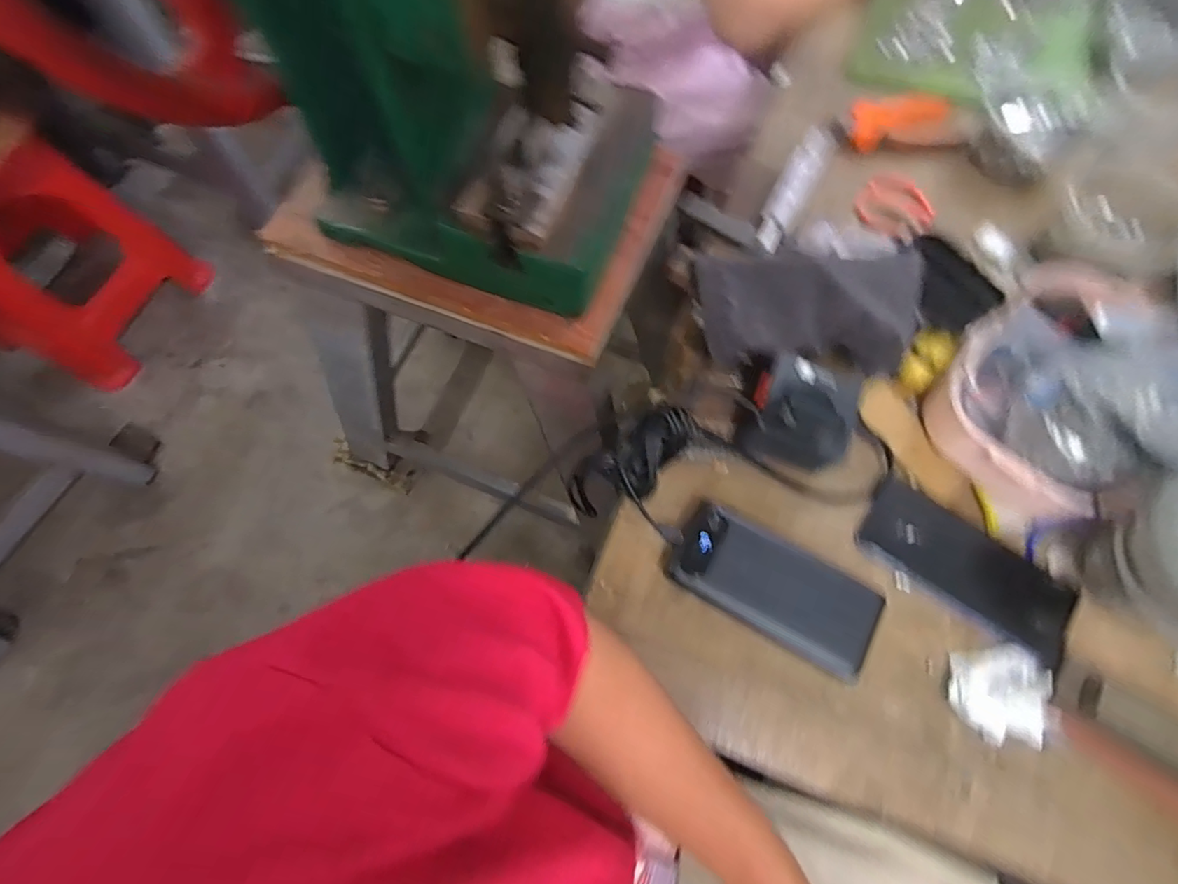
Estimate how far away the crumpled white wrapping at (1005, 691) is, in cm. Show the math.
Edges: (945, 691), (1053, 691)
Actual size ≈ 7.9 cm
Size in the image = 1053 − 945 = 108 px
Focal length ≈ 550 px
Distance from the camera = focal length × actual size ÷ size in the image = 550 × 7.9 ÷ 108 = 40.2 cm
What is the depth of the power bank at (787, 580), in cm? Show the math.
Edges: (680, 531), (871, 642)
Actual size ≈ 17.2 cm
Size in the image = √((871 − 680)² + (642 − 531)²) = 221 px
Distance from the camera = focal length × actual size ÷ size in the image = 550 × 17.2 ÷ 221 = 42.8 cm
